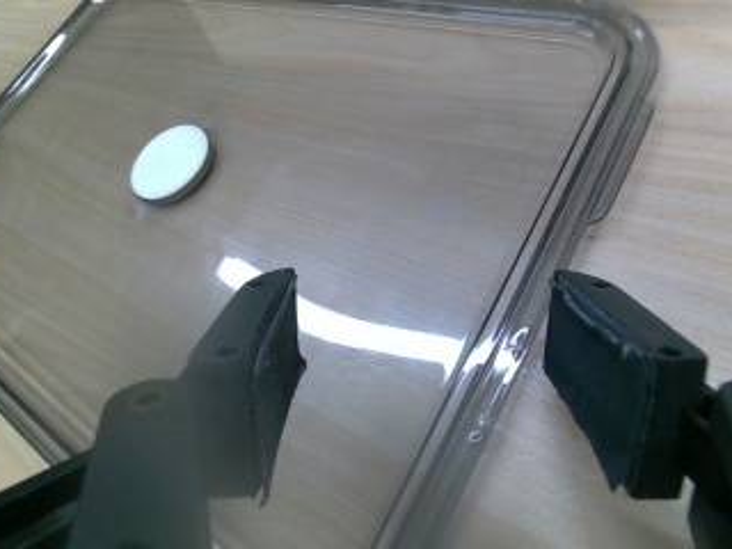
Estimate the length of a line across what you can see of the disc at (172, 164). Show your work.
Actual size ≈ 3.8 cm
Edge pixels: (136, 195), (210, 134)
Size in the image = √((210 − 136)² + (195 − 134)²) = 96 px
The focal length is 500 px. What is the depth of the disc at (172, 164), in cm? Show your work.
Depth = focal length × actual size ÷ size in the image = 500 × 3.8 ÷ 96 = 19.8 cm
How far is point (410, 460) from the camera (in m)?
0.12
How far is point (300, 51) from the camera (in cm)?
20.7
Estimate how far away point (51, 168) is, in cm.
23.4
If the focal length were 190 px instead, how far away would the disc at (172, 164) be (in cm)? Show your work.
Depth = focal length × actual size ÷ size in the image = 190 × 3.8 ÷ 96 = 7.5 cm
